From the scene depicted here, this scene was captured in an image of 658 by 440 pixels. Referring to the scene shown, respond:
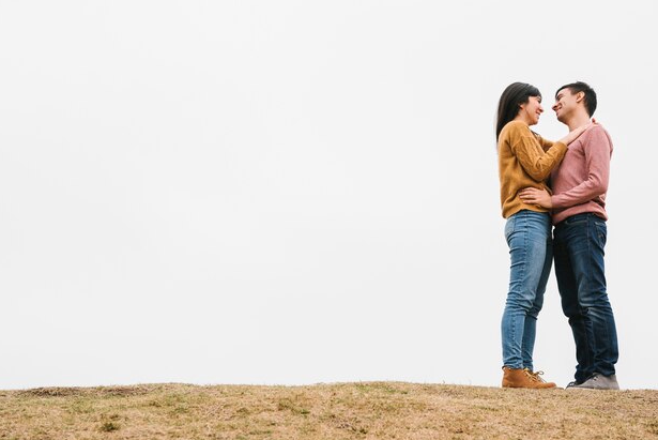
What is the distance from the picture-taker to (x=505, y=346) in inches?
290

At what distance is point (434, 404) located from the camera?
6.35 m

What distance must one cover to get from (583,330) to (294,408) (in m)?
3.33

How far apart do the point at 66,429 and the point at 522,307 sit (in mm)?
4372

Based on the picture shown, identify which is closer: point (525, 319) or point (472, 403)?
point (472, 403)

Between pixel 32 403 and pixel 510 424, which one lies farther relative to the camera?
pixel 32 403

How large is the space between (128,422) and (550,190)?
4829 mm

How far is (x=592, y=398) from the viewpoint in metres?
6.78

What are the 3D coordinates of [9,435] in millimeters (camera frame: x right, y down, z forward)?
(-2488, 1673, 5784)

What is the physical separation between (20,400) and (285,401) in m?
2.82

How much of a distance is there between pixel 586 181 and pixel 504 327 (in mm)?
1706

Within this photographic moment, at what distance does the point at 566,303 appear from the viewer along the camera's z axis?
792cm

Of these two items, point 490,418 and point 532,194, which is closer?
point 490,418

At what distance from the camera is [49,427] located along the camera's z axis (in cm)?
594

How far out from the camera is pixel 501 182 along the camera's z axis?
7955 mm

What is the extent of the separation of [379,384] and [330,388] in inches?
22.2

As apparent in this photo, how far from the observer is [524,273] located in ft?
24.5

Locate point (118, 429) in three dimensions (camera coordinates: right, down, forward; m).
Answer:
(-1.65, 1.64, 5.82)

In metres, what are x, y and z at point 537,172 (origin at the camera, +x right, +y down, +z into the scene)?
(2.13, -0.48, 7.61)

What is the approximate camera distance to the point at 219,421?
591cm

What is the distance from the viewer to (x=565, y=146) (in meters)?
7.78
